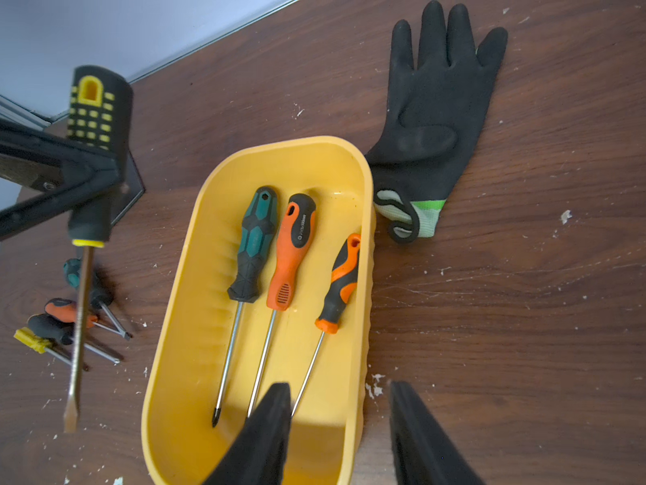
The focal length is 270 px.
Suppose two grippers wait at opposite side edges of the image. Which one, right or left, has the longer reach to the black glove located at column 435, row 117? left
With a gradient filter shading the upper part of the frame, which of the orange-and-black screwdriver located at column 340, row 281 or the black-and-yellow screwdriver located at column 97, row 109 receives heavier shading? the black-and-yellow screwdriver
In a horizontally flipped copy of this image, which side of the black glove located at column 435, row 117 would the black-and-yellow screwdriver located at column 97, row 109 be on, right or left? right
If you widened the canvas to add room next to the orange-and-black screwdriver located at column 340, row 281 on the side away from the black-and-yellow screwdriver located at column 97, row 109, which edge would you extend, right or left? right
